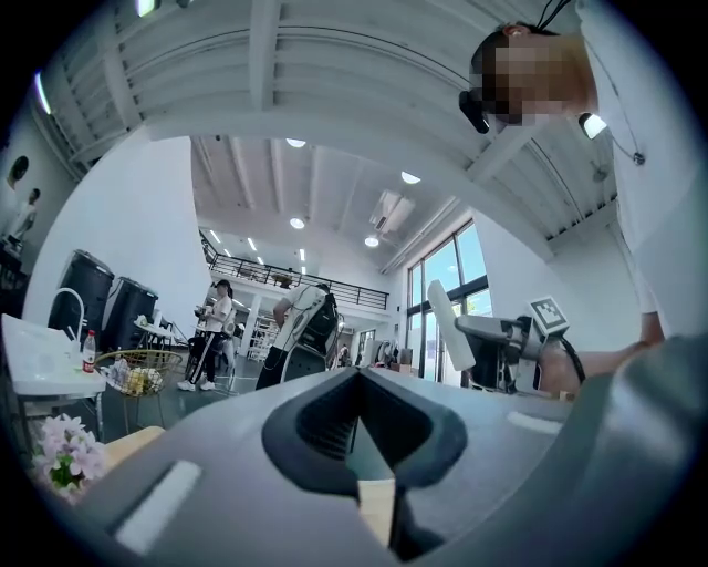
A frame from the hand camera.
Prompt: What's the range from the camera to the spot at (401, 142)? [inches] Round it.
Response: about 42 in

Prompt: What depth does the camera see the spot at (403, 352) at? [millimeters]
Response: about 5250 mm

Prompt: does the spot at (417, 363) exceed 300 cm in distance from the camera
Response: yep

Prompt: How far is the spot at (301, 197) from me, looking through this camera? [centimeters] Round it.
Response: about 586 cm

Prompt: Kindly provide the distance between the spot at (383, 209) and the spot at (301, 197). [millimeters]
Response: about 3342 mm

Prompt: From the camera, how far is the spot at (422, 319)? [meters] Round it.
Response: about 5.07 m

